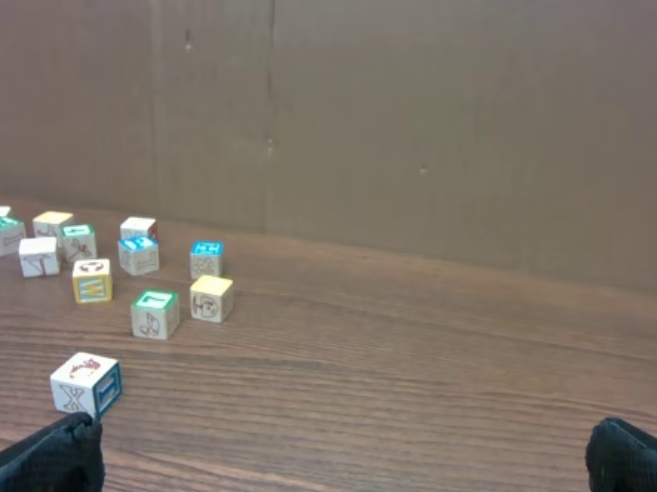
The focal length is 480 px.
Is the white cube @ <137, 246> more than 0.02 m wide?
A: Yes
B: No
A
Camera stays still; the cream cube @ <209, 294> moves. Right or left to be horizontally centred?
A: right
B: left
A
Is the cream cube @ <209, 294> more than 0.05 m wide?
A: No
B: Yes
A
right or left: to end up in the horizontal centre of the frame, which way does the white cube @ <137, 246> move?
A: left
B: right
B
